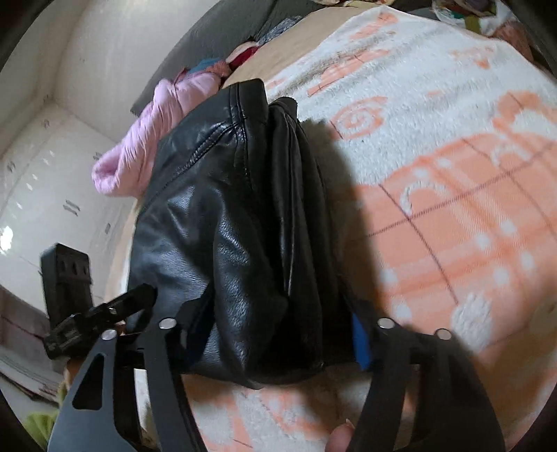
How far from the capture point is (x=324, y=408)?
8.8 cm

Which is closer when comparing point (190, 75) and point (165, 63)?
point (190, 75)

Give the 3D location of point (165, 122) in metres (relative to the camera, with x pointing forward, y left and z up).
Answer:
(0.858, 0.553, 0.530)

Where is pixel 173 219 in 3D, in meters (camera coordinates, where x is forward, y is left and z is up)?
(0.135, 0.072, 0.007)

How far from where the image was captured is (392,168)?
13.0 centimetres

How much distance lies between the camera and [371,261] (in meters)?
0.115

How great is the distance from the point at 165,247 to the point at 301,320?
103mm

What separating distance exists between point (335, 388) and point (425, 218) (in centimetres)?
10.8

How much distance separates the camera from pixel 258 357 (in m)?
0.077

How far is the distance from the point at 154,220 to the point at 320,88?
10.38 inches

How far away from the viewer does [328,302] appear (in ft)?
0.329

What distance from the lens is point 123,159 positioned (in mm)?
863

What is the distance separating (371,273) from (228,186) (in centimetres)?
9.2

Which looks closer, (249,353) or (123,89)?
(249,353)

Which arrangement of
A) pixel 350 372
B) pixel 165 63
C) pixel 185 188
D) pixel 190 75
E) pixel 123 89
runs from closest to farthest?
pixel 350 372 < pixel 185 188 < pixel 190 75 < pixel 165 63 < pixel 123 89

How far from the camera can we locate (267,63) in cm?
61.5

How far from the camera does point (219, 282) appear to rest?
91 millimetres
